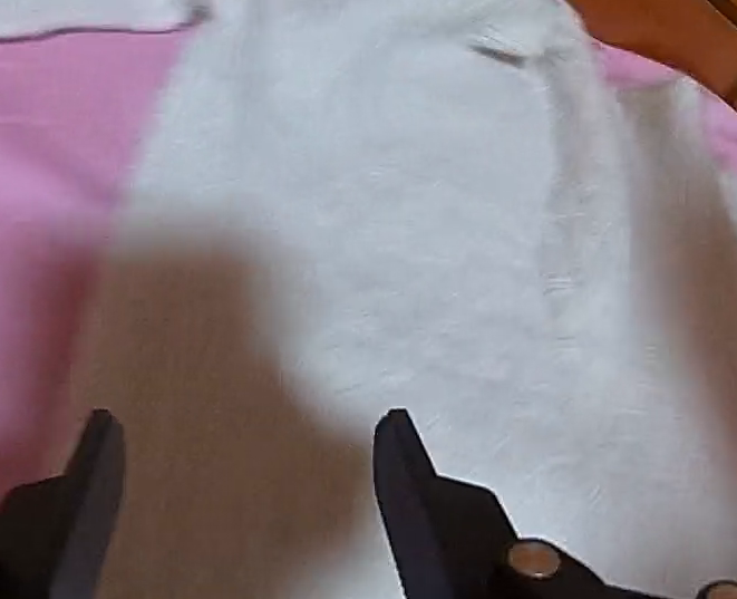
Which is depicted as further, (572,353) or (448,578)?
(572,353)

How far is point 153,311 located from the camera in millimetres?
203

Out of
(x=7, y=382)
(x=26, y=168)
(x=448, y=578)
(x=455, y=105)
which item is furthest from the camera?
(x=455, y=105)

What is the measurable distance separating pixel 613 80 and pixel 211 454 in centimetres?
52.0

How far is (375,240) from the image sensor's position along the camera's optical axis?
268 mm

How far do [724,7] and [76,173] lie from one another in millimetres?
615

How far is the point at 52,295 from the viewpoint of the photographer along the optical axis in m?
0.19

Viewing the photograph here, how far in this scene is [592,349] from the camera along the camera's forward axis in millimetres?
308

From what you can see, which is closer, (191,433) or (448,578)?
(448,578)

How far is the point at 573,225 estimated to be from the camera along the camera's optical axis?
0.34 m

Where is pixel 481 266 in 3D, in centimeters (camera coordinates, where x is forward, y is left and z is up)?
(29.3, -4.8, 1.4)

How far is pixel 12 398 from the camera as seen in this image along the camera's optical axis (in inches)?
6.57

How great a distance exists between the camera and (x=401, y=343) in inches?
9.90

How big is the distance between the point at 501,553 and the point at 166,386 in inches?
5.21

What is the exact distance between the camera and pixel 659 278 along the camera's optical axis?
37.0 cm

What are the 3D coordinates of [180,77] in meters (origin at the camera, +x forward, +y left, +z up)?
(0.255, 0.073, 0.088)

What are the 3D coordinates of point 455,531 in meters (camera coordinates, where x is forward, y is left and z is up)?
(0.091, -0.013, -0.032)

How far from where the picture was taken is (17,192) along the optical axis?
200mm

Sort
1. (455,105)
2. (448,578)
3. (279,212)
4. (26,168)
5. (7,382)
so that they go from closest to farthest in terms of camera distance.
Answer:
(448,578), (7,382), (26,168), (279,212), (455,105)

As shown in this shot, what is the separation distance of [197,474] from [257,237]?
90 millimetres

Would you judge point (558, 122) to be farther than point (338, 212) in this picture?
Yes

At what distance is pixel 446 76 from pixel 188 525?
0.25 metres

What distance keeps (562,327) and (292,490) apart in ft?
0.51
